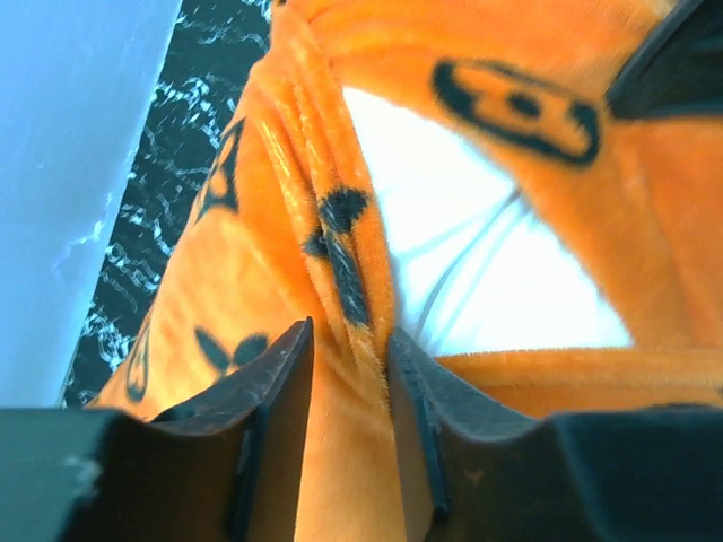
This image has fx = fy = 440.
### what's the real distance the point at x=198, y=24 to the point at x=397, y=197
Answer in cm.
Just about 46.6 cm.

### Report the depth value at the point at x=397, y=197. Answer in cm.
15.1 cm, roughly.

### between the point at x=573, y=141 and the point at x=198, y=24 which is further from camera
It's the point at x=198, y=24.

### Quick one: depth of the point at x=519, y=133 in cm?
Roughly 14.8 cm from the viewpoint.

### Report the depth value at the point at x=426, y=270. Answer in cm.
The camera is 14.4 cm from the point at x=426, y=270.

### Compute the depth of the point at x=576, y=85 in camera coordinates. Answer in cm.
15.6 cm, roughly.

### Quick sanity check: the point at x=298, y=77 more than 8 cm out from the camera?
Yes

